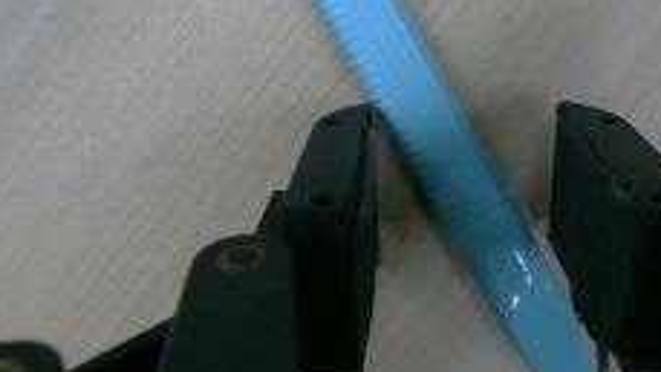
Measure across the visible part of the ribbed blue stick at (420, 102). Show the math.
True span ≈ 1.1 cm
Edges: (388, 121), (448, 87)
Span in the image = √((448 − 388)² + (121 − 87)²) = 69 px
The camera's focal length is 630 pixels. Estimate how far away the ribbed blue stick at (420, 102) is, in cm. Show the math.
Depth = focal length × true span / span in the image = 630 × 1.1 / 69 = 10.0 cm
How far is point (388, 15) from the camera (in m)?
0.100
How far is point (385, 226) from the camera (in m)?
0.112
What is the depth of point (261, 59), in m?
0.108
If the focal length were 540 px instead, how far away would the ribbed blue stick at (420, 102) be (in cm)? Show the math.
Depth = focal length × true span / span in the image = 540 × 1.1 / 69 = 8.6 cm
